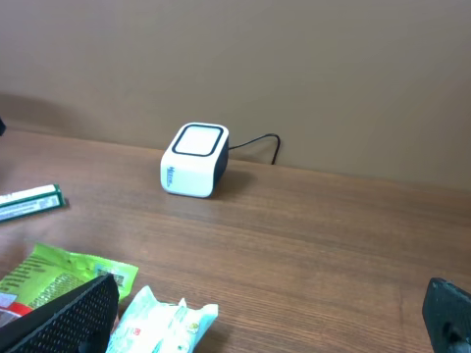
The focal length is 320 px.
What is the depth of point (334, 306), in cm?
32.5
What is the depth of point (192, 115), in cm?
64.2
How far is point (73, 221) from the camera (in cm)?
43.6
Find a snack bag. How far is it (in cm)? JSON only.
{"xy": [161, 327], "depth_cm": 25.5}
